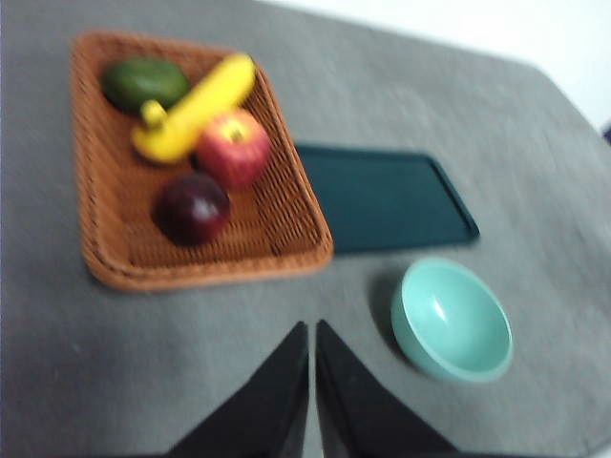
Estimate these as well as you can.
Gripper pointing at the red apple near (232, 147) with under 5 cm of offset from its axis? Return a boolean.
false
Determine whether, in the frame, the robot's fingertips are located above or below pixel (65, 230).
below
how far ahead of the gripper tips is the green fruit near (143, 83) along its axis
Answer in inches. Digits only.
13.2
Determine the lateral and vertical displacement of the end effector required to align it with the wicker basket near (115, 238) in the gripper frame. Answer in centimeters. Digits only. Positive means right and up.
-15.4, -5.3
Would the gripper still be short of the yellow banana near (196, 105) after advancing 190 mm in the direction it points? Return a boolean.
true
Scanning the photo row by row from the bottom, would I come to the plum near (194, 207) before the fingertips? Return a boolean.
false
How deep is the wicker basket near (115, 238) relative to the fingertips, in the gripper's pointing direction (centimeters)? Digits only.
20.9
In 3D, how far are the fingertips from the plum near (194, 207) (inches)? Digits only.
9.7
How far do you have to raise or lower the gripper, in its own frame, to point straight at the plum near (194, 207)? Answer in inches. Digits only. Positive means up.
-1.3
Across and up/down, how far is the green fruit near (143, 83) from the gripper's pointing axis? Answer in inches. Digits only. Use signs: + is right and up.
-6.4, 2.2
